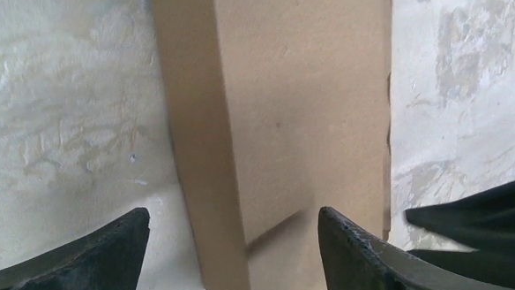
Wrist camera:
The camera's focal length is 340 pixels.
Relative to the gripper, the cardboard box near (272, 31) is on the right.
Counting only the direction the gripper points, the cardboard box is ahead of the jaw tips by 41 millimetres.
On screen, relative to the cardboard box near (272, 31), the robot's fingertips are lower.
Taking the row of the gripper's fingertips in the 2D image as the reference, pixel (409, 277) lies below it.
